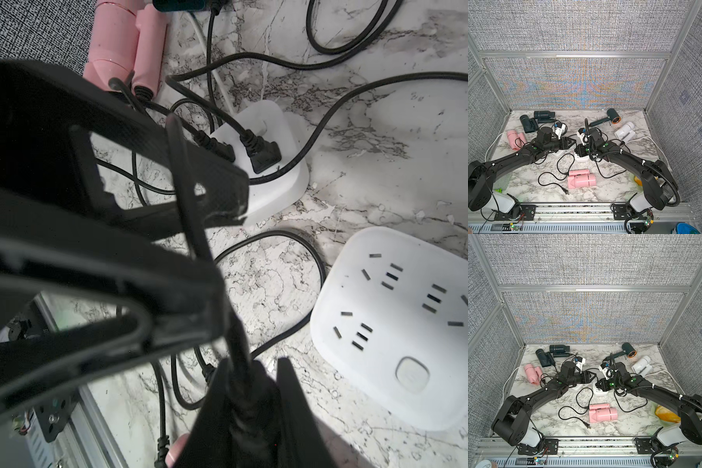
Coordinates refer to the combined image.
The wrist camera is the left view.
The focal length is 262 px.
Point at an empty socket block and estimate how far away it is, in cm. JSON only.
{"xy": [408, 324], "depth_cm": 16.4}
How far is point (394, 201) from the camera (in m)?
0.208
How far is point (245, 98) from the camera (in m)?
0.299
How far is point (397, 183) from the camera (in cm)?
21.0
